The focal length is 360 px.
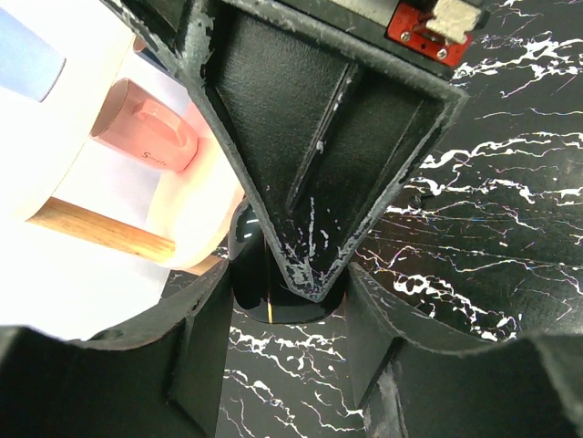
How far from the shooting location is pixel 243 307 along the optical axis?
0.445ft

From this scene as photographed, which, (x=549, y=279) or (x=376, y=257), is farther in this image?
(x=376, y=257)

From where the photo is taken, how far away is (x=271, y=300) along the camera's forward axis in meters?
0.132

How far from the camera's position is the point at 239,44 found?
79 millimetres

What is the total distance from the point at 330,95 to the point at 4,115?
633 millimetres

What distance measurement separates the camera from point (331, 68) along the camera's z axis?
0.256 feet

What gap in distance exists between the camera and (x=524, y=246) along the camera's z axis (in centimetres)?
37.2

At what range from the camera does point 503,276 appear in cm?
37.4

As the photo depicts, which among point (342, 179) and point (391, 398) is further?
point (342, 179)

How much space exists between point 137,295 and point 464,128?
25.83 inches

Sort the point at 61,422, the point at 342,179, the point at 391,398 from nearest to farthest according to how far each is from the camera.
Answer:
the point at 61,422
the point at 391,398
the point at 342,179

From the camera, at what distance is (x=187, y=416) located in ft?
0.258

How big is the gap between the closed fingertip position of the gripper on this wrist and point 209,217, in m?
0.270

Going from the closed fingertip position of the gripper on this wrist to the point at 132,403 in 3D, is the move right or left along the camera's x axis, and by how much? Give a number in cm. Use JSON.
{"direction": "left", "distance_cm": 2.4}

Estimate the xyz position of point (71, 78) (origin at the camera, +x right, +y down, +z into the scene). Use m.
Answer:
(-0.208, -0.136, 0.330)

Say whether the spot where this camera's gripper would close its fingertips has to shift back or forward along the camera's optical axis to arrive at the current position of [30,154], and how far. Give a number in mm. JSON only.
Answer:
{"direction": "forward", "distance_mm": 176}

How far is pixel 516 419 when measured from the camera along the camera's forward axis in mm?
40

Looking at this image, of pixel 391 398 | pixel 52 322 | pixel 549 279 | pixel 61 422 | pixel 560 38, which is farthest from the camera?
pixel 52 322

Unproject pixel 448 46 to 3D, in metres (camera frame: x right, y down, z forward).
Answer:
(0.033, -0.038, 0.076)

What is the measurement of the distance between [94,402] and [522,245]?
0.424m

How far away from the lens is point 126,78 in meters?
0.404

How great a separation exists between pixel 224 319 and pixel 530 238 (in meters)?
0.372

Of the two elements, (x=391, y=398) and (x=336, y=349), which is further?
(x=336, y=349)

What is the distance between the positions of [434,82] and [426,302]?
38.1cm

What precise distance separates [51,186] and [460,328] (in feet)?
1.353

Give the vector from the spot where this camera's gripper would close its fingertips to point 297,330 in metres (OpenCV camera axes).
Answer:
(0.008, 0.136, 0.360)

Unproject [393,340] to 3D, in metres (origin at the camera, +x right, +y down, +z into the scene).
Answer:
(0.021, 0.024, 0.073)
